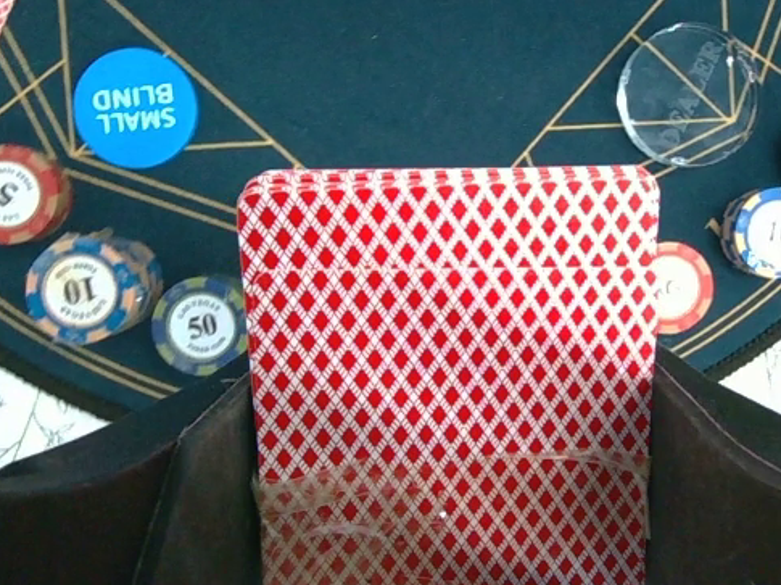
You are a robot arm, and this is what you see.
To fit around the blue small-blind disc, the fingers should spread 5.1 cm.
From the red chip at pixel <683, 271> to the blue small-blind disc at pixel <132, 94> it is 24.6 cm.
